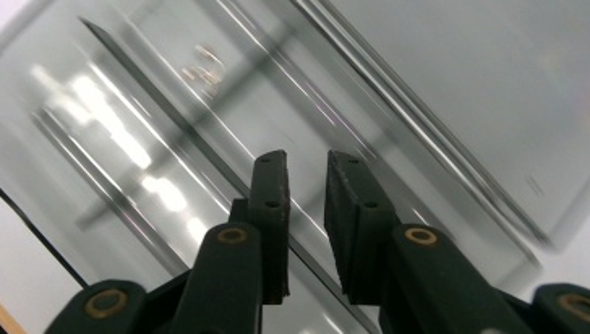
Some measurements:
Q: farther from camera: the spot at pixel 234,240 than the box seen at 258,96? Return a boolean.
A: False
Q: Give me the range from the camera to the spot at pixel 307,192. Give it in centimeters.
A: Estimated at 16.3cm.
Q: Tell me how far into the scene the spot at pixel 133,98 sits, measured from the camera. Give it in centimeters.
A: Close to 15.9cm.
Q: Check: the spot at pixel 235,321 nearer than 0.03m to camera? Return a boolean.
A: False
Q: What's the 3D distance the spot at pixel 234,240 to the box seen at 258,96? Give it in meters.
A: Estimated: 0.104m.
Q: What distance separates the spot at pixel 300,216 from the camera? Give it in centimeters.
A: 16.4cm, roughly.
